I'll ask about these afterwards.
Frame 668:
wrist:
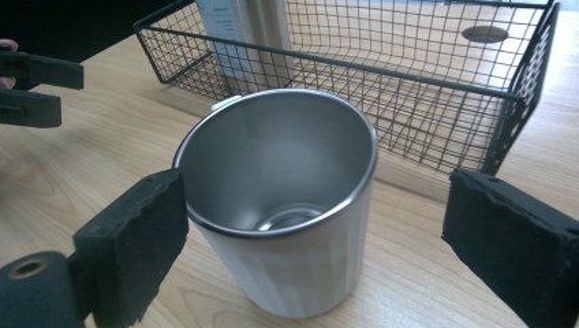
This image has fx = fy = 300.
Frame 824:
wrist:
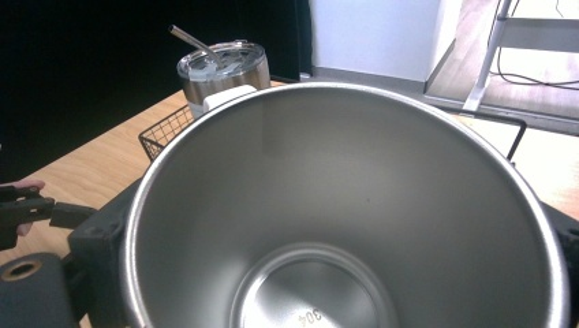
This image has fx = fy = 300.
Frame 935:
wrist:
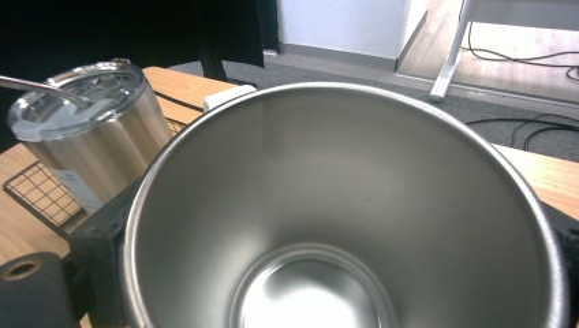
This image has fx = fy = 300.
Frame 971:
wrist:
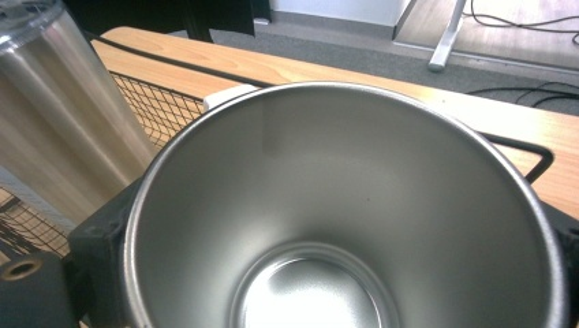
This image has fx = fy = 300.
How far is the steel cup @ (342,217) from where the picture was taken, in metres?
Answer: 0.118 m
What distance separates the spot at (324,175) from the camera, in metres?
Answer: 0.110 m
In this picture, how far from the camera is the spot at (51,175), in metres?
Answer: 0.165 m
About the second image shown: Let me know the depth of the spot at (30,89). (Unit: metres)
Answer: 0.887 m
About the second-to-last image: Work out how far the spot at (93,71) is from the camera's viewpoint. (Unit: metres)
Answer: 0.214 m
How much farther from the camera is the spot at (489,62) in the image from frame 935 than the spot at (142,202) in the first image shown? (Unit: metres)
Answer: 1.667 m
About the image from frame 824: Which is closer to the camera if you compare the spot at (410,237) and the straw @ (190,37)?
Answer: The spot at (410,237)
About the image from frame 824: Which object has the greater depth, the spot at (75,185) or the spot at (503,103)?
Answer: The spot at (503,103)
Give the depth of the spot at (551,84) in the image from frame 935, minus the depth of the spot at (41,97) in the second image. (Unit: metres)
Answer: 0.624 m
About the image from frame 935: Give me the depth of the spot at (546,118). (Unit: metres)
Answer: 1.416 m
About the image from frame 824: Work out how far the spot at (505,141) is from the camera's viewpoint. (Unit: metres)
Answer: 0.398 m
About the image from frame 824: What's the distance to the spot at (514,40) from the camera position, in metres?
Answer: 1.543 m
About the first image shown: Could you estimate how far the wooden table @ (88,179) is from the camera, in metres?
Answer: 0.283 m
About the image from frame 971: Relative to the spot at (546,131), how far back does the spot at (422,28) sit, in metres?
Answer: 1.444 m
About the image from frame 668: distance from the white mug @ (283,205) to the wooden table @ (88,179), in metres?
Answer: 0.203 m
